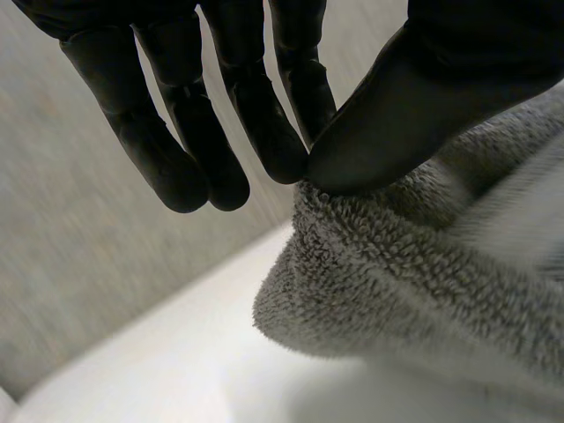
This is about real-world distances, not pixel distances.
- Please estimate how far pixel (122,205) lies from pixel (40,411).
- 34.2 cm
- Find the depth of pixel (101,149).
- I'd say 60.7 cm.
- what depth is pixel (122,205) at
- It's 63.0 cm away.
- How far into the scene is pixel (39,154), counting from the camera?
- 57.5 cm.
- Where along the depth axis is pixel (155,206), counting from the camera?
- Looks like 65.1 cm.
- Roughly how far is pixel (73,382) from pixel (155,206) in the actual scene?
- The distance is about 31.8 cm.
- Give an estimate of the distance between pixel (101,149) and pixel (147,345).
- Roughly 34.5 cm in a straight line.
